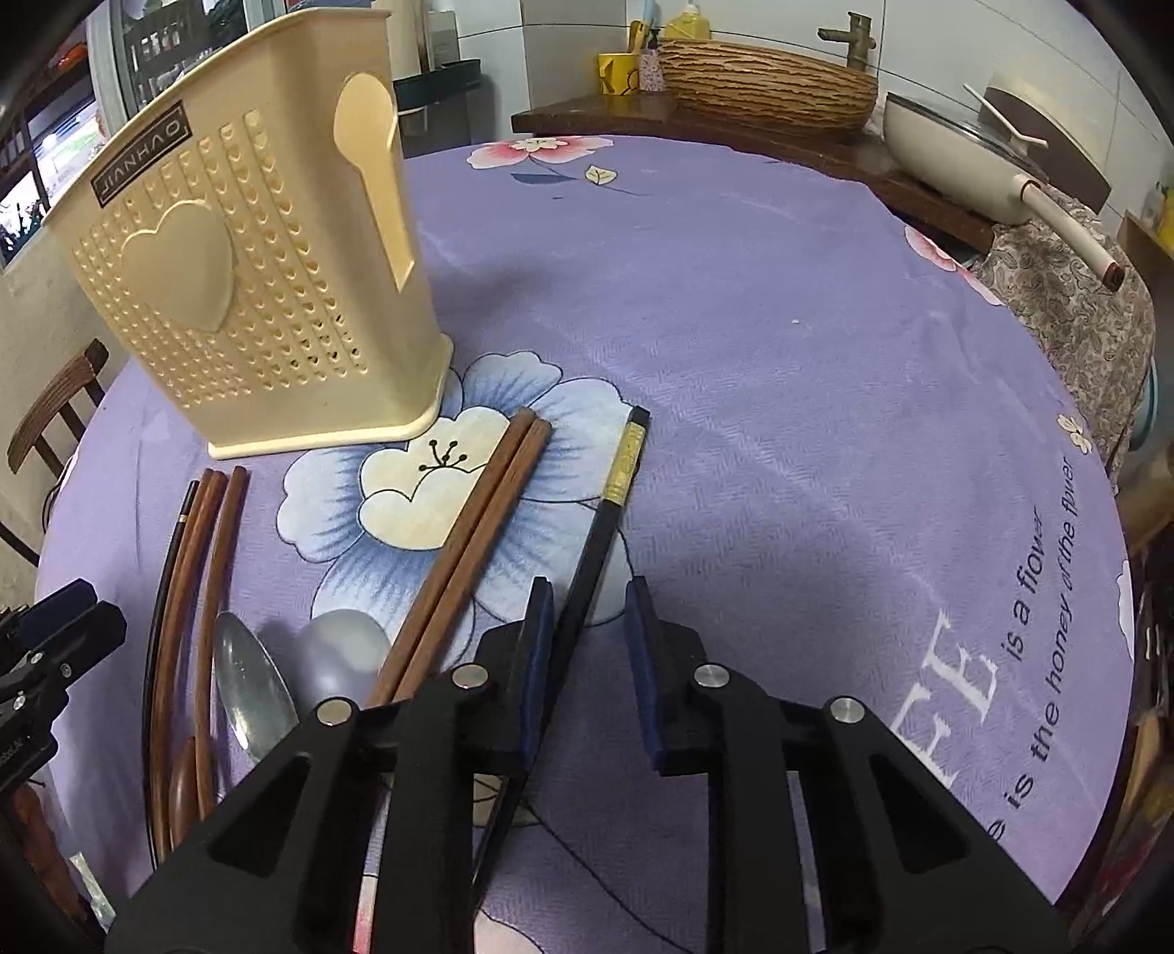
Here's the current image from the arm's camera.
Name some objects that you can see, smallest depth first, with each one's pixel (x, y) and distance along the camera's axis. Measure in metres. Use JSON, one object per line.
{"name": "metal spoon", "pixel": [258, 704], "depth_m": 0.094}
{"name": "metal spoon", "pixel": [340, 652], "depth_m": 0.121}
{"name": "brown wooden chopstick", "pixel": [453, 602], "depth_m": 0.126}
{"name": "black chopstick", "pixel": [591, 563], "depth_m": 0.133}

